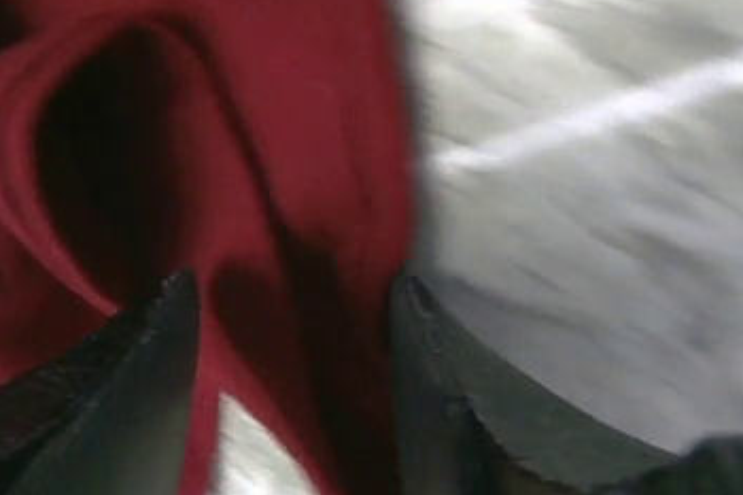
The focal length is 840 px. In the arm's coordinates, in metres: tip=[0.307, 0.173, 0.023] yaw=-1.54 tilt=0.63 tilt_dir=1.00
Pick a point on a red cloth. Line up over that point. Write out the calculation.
Red cloth: pixel (9, 22)
Where the gripper would land: (291, 290)
Gap right in the picture ~ -0.065 m
Gap up in the picture ~ 0.037 m
Picture right, in the arm's axes = (cos(yaw), sin(yaw)) = (cos(-1.54), sin(-1.54)) = (0.031, -1.000)
Picture up, in the arm's axes = (-sin(yaw), cos(yaw)) = (1.000, 0.031)
Move = gap right * picture right + gap up * picture up = -0.065 * (0.031, -1.000) + 0.037 * (1.000, 0.031) = (0.035, 0.066) m
Target = tip + move = (0.307, 0.173) + (0.035, 0.066) = (0.342, 0.239) m
Distance to move = sqrt(0.035**2 + 0.066**2) = 0.075 m
Lined up to begin with (within 0.02 m)? 0.075 >= 0.02, so no
